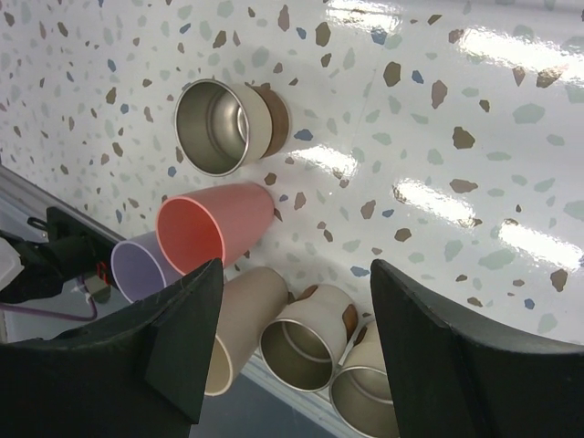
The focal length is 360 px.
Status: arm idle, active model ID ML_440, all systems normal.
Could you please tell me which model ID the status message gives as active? ML_440
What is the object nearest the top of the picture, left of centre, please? A metal-lined cup
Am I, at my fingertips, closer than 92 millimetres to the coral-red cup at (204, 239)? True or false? false
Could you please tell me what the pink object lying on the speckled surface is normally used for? Holding drinks
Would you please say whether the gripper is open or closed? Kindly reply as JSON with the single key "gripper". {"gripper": "open"}
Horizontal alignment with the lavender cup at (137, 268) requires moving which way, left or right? left
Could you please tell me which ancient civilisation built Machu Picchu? Machu Picchu was built by the Inca civilisation.
